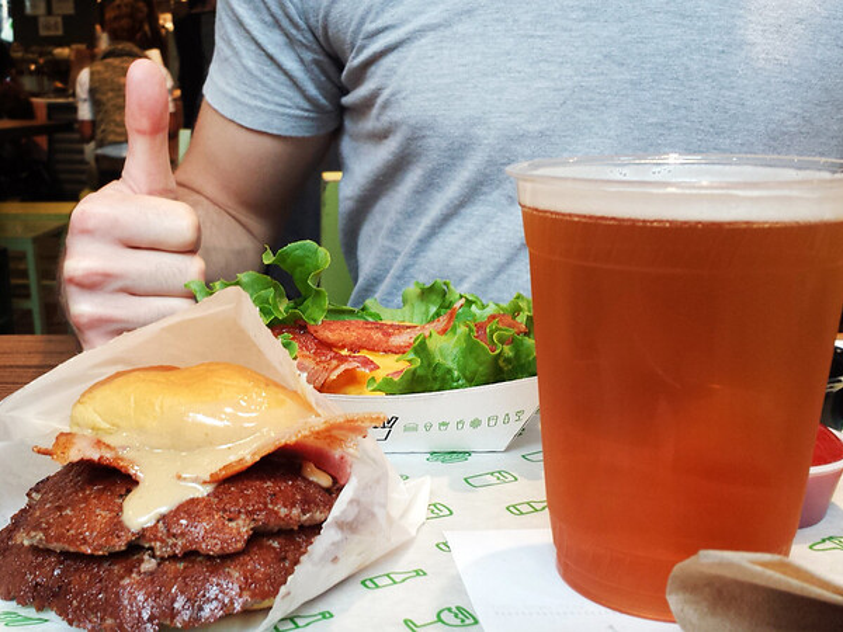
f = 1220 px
[request] If I'm looking through this camera, how far away is the beef patty seen at (181, 528)?
[reply] 0.355 m
[request] Determine the length of the beef patty seen at (181, 528).
[reply] 0.099 m
[request] Depth to the strip of bacon seen at (298, 441), please.
[reply] 0.387 m
